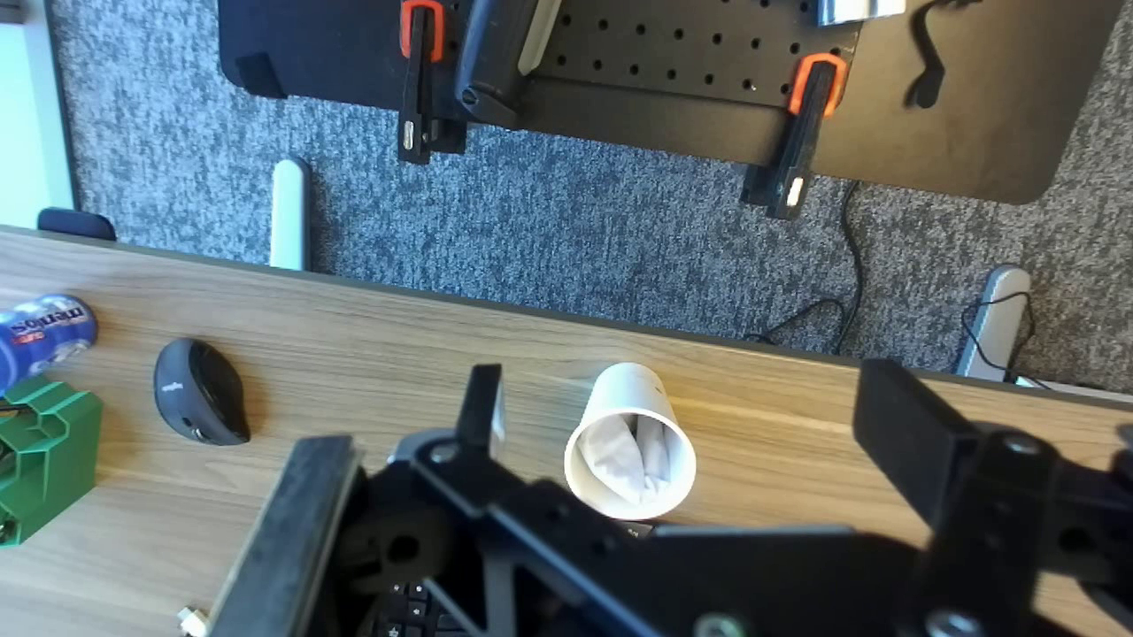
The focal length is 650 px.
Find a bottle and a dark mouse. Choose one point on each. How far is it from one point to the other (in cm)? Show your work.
Bottle: pixel (49, 328), depth ≈ 53.6 cm
Dark mouse: pixel (198, 387), depth ≈ 54.5 cm
Difference across the image ≈ 12.8 cm
Depth difference = 54.5 - 53.6 = 0.9 cm
Straight-line distance = √(difference across the image² + depth difference²) = √(12.8² + 0.9²) = 12.8 cm
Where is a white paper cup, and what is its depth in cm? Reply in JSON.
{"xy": [627, 392], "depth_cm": 47.2}
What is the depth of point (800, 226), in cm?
119.1
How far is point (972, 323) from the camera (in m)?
1.201
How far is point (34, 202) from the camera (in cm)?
135.0
